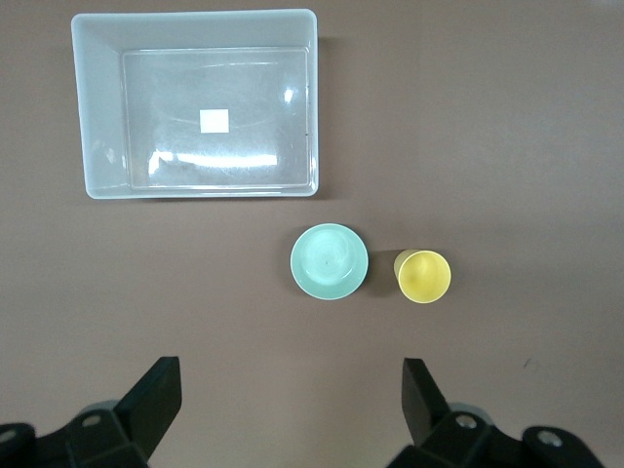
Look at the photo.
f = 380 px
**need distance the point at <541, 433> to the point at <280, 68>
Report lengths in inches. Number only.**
23.5

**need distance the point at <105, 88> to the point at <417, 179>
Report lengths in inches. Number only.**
19.6

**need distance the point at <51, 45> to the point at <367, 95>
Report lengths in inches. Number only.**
19.8

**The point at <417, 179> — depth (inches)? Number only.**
24.1

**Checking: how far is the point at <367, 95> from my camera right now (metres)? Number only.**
0.595

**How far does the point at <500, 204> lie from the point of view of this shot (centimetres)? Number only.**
61.4

